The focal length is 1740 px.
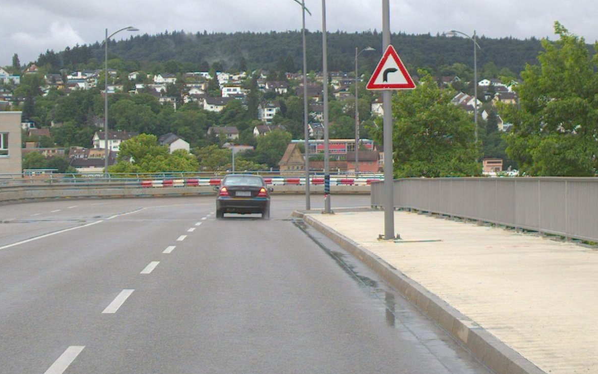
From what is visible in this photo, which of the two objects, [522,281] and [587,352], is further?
[522,281]

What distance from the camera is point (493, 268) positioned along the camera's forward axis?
66.5 ft

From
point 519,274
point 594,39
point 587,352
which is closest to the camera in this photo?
point 587,352

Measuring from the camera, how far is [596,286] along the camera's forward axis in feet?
55.9

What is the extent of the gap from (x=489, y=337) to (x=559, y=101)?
41.7 m

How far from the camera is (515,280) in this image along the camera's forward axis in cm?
1841

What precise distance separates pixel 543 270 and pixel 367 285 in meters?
2.05

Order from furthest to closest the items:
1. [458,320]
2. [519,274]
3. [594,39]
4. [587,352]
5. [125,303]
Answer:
[594,39]
[519,274]
[125,303]
[458,320]
[587,352]

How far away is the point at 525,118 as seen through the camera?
55.1 meters

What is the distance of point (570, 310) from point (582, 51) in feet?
133

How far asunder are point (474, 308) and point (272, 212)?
39042 mm

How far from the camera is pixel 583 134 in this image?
53.1 m

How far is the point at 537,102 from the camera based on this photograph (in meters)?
54.6

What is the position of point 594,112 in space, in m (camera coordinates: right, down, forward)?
(8.99, -2.25, 52.96)

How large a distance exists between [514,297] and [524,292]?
22.0 inches

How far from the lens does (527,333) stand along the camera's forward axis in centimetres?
1306

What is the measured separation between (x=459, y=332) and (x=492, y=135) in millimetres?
49528

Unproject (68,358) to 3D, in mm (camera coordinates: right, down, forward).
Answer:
(-1684, 1238, 12675)

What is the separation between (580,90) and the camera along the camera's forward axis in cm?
5347

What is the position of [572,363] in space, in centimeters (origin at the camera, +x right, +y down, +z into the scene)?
(175, 112, 1118)

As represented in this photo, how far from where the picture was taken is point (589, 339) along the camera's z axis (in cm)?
1254

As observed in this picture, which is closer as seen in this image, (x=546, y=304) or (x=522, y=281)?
(x=546, y=304)
